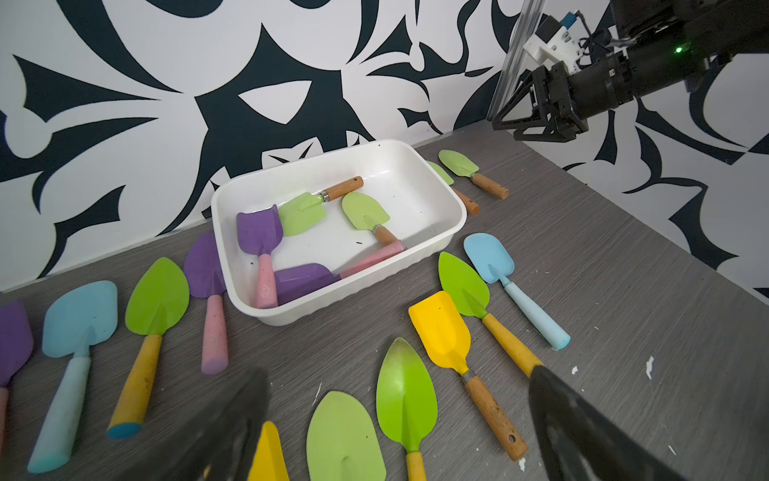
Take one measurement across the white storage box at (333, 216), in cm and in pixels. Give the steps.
Physical span ≈ 35.6 cm
Edge pixels: (222, 268), (434, 171)
Apparent span = sqrt((434 - 222)^2 + (268 - 171)^2) = 233 px
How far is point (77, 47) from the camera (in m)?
0.297
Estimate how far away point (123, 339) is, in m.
0.336
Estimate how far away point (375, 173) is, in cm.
55.9
